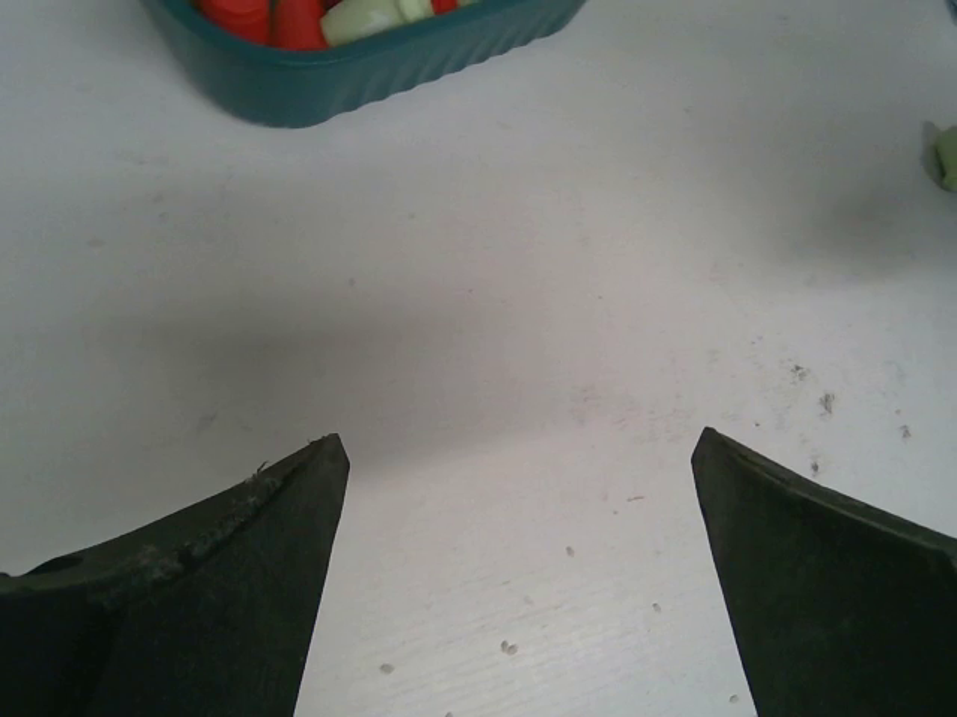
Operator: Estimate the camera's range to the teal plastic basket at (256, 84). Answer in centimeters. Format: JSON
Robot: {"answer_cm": 22.2}
